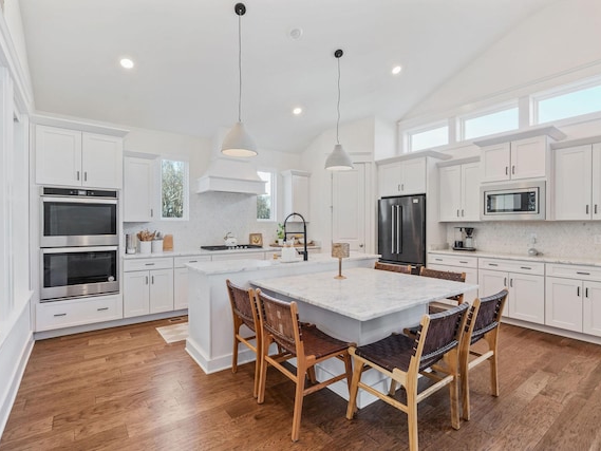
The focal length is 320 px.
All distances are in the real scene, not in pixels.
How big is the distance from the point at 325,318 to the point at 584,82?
452 cm

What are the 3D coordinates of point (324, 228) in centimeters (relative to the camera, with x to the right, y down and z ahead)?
(46, 6, 607)

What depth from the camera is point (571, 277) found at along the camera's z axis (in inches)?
142

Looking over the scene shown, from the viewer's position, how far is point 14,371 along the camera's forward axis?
261 cm

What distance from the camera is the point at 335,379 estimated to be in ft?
7.08

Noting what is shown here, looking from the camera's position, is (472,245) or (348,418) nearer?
(348,418)

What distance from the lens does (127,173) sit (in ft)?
14.9

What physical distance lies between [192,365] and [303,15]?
3.87 meters

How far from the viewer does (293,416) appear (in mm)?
2201

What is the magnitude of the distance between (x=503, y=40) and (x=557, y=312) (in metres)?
3.88

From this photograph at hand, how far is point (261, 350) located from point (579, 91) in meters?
5.04

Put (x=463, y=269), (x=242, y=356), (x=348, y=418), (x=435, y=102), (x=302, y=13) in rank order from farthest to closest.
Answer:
(x=435, y=102)
(x=463, y=269)
(x=302, y=13)
(x=242, y=356)
(x=348, y=418)

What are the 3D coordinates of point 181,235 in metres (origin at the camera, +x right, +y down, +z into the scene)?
(-1.94, 0.15, 5.31)

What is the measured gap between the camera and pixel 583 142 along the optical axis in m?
3.73

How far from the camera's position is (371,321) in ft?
7.71

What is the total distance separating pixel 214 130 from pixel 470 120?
4.18 metres

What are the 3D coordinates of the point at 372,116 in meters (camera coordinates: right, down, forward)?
(1.26, -1.91, 5.64)

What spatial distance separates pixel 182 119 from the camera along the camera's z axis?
503 cm

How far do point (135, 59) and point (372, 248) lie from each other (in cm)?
437

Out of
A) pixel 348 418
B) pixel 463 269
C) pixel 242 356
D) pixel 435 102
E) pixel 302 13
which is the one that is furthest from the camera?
pixel 435 102

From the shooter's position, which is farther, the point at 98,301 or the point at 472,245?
the point at 472,245

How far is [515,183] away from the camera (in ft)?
13.6

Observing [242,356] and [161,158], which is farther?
[161,158]
